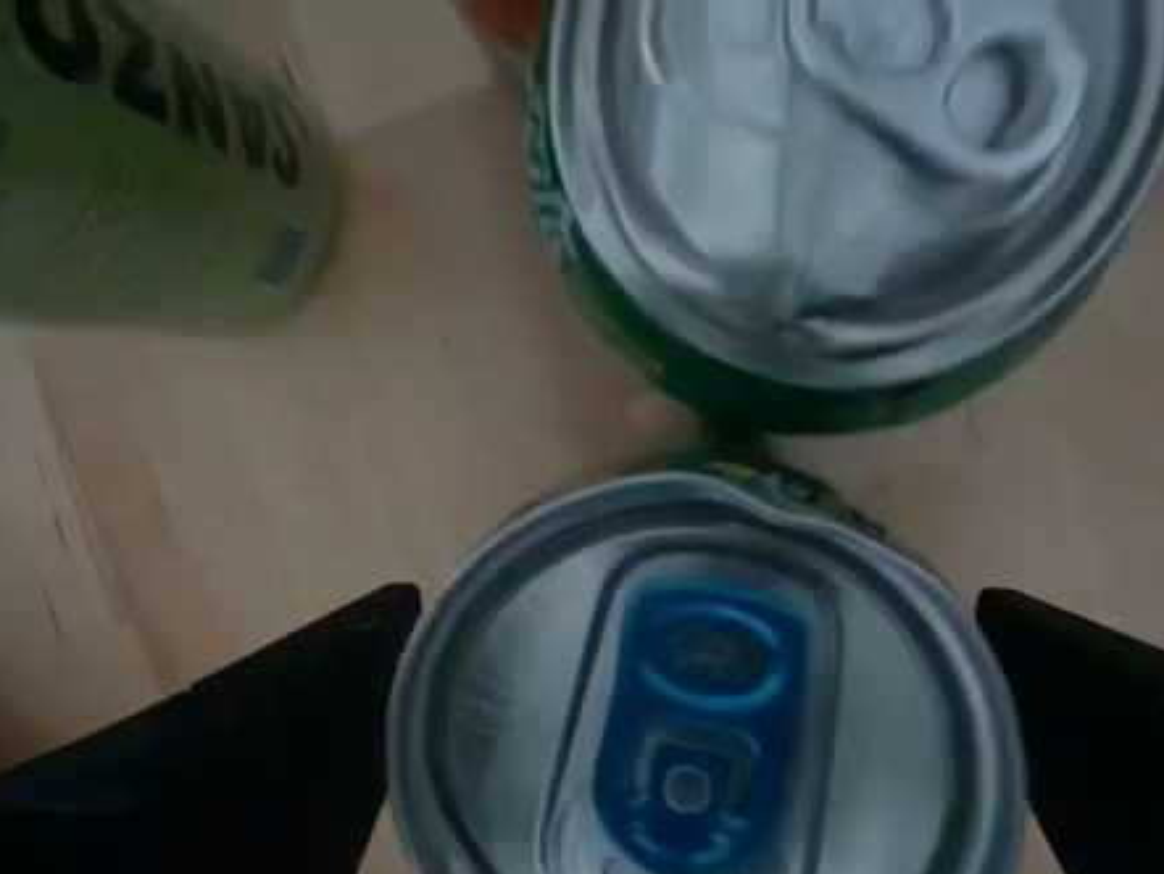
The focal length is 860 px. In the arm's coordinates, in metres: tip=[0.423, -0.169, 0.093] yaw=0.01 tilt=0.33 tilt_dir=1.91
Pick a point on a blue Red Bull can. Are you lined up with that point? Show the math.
Blue Red Bull can: pixel (691, 751)
Spot straight below the gripper: (709, 630)
Error right in the image ≈ -0.001 m
Error up in the image ≈ -0.001 m
Image right, in the arm's axes = (cos(yaw), sin(yaw)) = (cos(0.01), sin(0.01)) = (1.000, 0.010)
Image up, in the arm's axes = (-sin(yaw), cos(yaw)) = (-0.010, 1.000)
Move = error right * image right + error up * image up = -0.001 * (1.000, 0.010) + (-0.001) * (-0.010, 1.000) = (-0.001, -0.001) m
Goal = tip + move = (0.423, -0.169) + (-0.001, -0.001) = (0.422, -0.170) m
Distance to move = sqrt((-0.001)^2 + (-0.001)^2) = 0.001 m
Lined up (within 0.02 m)? 0.001 < 0.02, so yes
